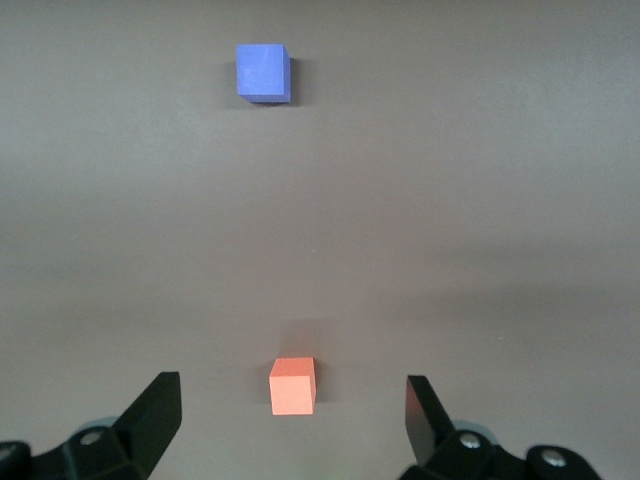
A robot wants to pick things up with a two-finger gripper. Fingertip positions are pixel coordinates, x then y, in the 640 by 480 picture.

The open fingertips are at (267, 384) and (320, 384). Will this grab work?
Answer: Yes

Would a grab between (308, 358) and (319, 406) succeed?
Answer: Yes

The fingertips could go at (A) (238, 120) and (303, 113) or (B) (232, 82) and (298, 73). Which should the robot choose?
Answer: B

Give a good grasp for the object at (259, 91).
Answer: [[235, 76], [296, 76]]

